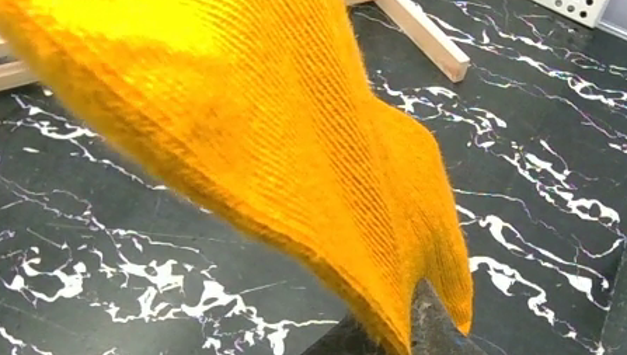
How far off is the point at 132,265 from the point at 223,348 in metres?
0.082

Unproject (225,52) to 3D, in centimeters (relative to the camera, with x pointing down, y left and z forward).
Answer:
(-1.7, 1.1, 8.5)

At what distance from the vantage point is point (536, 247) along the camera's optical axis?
0.437m

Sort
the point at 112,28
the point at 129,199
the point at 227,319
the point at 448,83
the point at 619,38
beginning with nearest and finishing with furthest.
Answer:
the point at 112,28 < the point at 227,319 < the point at 129,199 < the point at 448,83 < the point at 619,38

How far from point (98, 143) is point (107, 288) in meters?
0.123

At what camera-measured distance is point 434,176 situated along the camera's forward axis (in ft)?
0.450

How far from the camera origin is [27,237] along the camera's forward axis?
1.344 ft

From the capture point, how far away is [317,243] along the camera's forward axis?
0.089 meters

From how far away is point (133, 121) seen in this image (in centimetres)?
7.4

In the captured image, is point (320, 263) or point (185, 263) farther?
point (185, 263)

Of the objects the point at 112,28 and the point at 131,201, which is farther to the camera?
the point at 131,201

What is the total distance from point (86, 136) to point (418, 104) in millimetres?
263

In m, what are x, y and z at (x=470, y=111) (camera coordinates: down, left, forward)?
(-0.059, -0.141, 0.531)

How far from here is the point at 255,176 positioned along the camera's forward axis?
0.276ft

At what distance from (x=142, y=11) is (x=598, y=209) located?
0.465 meters

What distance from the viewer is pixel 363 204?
10.3 cm

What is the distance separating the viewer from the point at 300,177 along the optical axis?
0.295ft

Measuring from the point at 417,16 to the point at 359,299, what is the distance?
1.700 ft

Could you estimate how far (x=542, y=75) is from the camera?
1.887 feet

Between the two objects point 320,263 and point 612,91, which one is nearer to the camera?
point 320,263

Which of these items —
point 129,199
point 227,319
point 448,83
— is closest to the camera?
point 227,319

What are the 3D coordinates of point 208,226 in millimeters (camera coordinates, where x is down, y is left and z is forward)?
(34, 69, 426)
